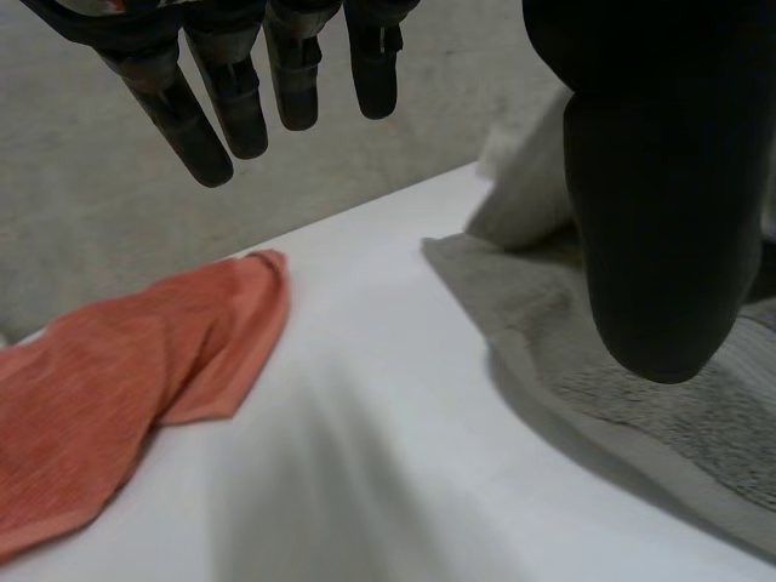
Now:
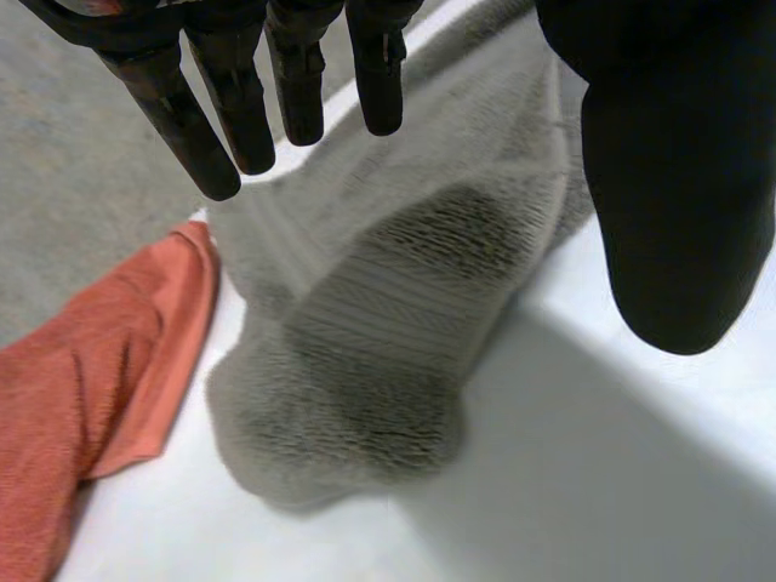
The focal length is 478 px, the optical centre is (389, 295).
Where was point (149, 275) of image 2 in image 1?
[228, 282]
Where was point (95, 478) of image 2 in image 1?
[164, 424]
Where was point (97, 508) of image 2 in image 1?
[165, 446]
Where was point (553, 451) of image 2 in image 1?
[574, 461]
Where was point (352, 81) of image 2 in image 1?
[416, 184]
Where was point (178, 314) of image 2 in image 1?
[254, 317]
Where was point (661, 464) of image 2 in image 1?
[647, 478]
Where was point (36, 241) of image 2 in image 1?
[115, 226]
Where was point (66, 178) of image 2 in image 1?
[163, 184]
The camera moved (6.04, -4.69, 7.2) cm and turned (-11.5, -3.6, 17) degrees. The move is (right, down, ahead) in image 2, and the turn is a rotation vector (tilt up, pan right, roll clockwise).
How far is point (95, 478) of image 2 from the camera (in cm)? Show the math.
Same point in image 1: (164, 424)
Lens distortion: small
Corrected for the turn = (164, 424) rotated by (11.5, 3.6, -17) degrees = (239, 376)
Shift in x = 239 - 95 = 144 px
Pixels from centre = 239 - 389 = -150 px
Depth = (focal length * move right - pixels from centre * move ahead) / shift = (478 * 6.04 - (-150) * 7.2) / 144 = (2887.12 - (-1080)) / 144 = 3967.12 / 144 = 27.5 cm
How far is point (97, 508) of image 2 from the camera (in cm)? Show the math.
Same point in image 1: (165, 446)
Lens distortion: small
Corrected for the turn = (165, 446) rotated by (11.5, 3.6, -17) degrees = (247, 394)
Shift in x = 247 - 97 = 150 px
Pixels from centre = 247 - 389 = -142 px
Depth = (focal length * move right - pixels from centre * move ahead) / shift = (478 * 6.04 - (-142) * 7.2) / 150 = (2887.12 - (-1022.4)) / 150 = 3909.52 / 150 = 26.1 cm
